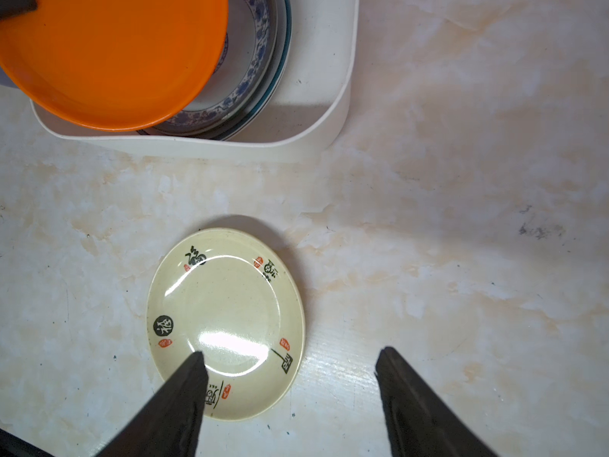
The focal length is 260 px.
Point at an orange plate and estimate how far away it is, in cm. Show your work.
Location: (115, 61)
Opposite edges: (0, 64), (216, 64)
Size in pixels = 216 - 0 = 216 px
Physical size ≈ 14.2 cm
Distance from the camera = focal length * physical size / size in pixels = 260 * 14.2 / 216 = 17.1 cm
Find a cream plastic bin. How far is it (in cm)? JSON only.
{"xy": [308, 88], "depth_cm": 22.6}
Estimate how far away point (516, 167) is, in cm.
18.8
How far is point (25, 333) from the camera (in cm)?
30.1
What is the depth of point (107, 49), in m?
0.185
